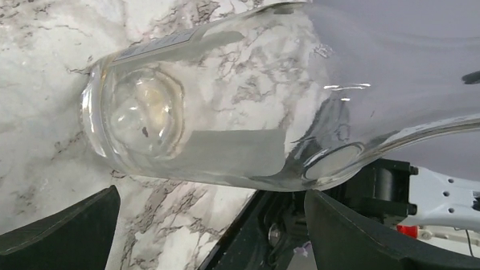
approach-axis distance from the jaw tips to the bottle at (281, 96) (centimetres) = 1.5
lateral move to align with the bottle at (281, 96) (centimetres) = 2.8 right
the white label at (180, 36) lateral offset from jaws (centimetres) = 1.4 left
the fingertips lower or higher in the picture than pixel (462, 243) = higher
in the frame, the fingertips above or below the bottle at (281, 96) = below
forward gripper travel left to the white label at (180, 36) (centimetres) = 5.8
